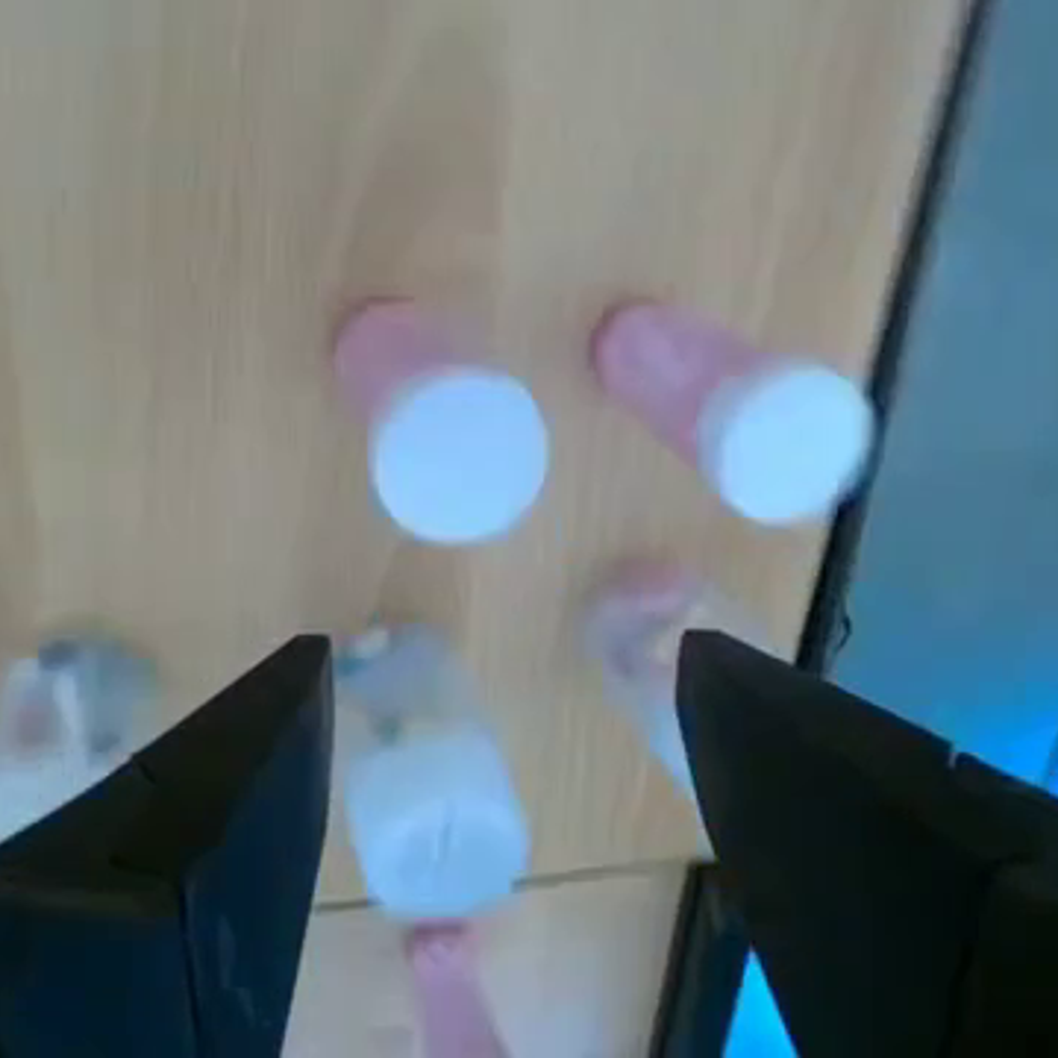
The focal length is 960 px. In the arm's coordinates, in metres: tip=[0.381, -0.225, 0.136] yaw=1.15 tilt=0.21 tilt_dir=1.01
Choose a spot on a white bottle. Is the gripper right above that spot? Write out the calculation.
White bottle: pixel (430, 797)
Where the gripper would land: (435, 558)
Gap right in the image ~ 0.001 m
Gap up in the image ~ -0.048 m
Image right, in the arm's axes = (cos(yaw), sin(yaw)) = (cos(1.15), sin(1.15)) = (0.408, 0.913)
Image up, in the arm's axes = (-sin(yaw), cos(yaw)) = (-0.913, 0.408)
Move = gap right * image right + gap up * image up = 0.001 * (0.408, 0.913) + (-0.048) * (-0.913, 0.408) = (0.044, -0.019) m
Goal = tip + move = (0.381, -0.225) + (0.044, -0.019) = (0.425, -0.244) m
Length of the move = sqrt(0.044**2 + (-0.019)**2) = 0.048 m
Lined up (within 0.02 m)? 0.048 >= 0.02, so no
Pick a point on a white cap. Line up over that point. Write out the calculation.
White cap: pixel (456, 439)
Where the gripper would land: (435, 558)
Gap right in the image ~ 0.004 m
Gap up in the image ~ 0.018 m
Image right, in the arm's axes = (cos(yaw), sin(yaw)) = (cos(1.15), sin(1.15)) = (0.408, 0.913)
Image up, in the arm's axes = (-sin(yaw), cos(yaw)) = (-0.913, 0.408)
Move = gap right * image right + gap up * image up = 0.004 * (0.408, 0.913) + 0.018 * (-0.913, 0.408) = (-0.015, 0.011) m
Goal = tip + move = (0.381, -0.225) + (-0.015, 0.011) = (0.366, -0.214) m
Length of the move = sqrt((-0.015)**2 + 0.011**2) = 0.019 m
Already lined up (within 0.02 m)? 0.019 < 0.02, so yes
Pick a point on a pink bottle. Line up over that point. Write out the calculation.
Pink bottle: pixel (756, 412)
Where the gripper would land: (435, 558)
Gap right in the image ~ 0.049 m
Gap up in the image ~ 0.020 m
Image right, in the arm's axes = (cos(yaw), sin(yaw)) = (cos(1.15), sin(1.15)) = (0.408, 0.913)
Image up, in the arm's axes = (-sin(yaw), cos(yaw)) = (-0.913, 0.408)
Move = gap right * image right + gap up * image up = 0.049 * (0.408, 0.913) + 0.020 * (-0.913, 0.408) = (0.002, 0.053) m
Goal = tip + move = (0.381, -0.225) + (0.002, 0.053) = (0.383, -0.172) m
Length of the move = sqrt(0.002**2 + 0.053**2) = 0.053 m
Already lined up (within 0.02 m)? 0.053 >= 0.02, so no
